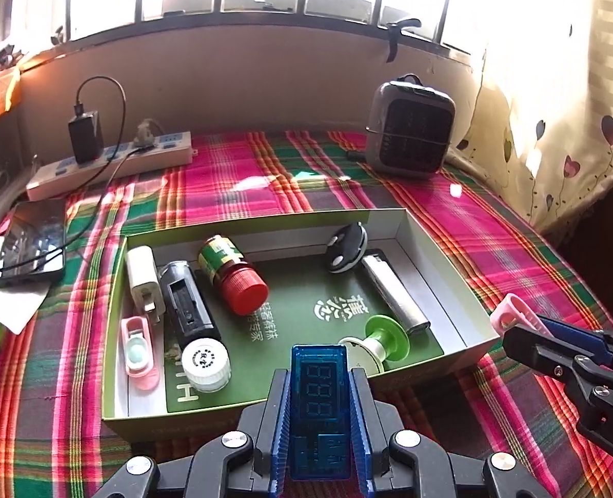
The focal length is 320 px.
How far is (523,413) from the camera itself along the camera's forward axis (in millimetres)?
165

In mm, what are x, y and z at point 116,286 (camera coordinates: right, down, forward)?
(-124, 20, 178)

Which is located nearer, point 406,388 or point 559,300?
point 406,388

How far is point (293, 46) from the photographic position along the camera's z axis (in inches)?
18.66

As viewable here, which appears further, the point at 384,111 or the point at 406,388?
the point at 384,111

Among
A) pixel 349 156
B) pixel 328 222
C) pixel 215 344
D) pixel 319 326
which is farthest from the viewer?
pixel 349 156

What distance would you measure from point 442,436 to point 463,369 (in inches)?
2.20

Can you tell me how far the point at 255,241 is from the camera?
0.254 m

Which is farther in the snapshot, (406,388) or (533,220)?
(533,220)

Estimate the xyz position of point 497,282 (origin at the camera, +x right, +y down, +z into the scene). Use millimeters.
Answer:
(192, 28, 275)

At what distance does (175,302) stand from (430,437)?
0.588 ft

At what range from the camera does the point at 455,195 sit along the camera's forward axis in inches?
16.56

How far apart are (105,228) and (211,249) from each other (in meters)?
0.154

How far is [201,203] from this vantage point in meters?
0.318

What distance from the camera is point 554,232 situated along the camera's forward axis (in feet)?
1.793

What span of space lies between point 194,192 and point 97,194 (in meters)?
0.139

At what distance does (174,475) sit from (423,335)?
19.6 cm

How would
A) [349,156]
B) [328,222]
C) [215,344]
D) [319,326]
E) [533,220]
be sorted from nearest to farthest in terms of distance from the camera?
[215,344] < [319,326] < [328,222] < [349,156] < [533,220]

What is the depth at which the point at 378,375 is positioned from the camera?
149 mm

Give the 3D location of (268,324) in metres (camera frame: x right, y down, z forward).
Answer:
(-0.026, 0.050, 0.208)

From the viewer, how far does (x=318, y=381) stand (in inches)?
4.22

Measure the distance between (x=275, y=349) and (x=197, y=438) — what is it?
75 millimetres

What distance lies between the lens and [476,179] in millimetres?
496
